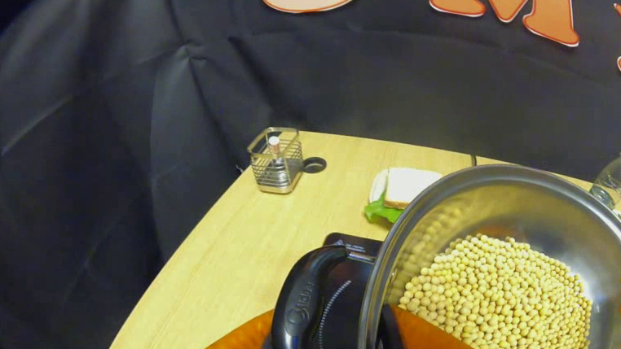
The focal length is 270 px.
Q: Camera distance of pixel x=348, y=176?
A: About 494 millimetres
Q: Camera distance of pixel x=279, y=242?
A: About 381 millimetres
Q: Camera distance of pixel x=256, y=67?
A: About 639 millimetres
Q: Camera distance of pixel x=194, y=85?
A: About 665 millimetres
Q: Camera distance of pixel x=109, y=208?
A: About 509 millimetres
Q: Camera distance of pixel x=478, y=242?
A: About 191 millimetres
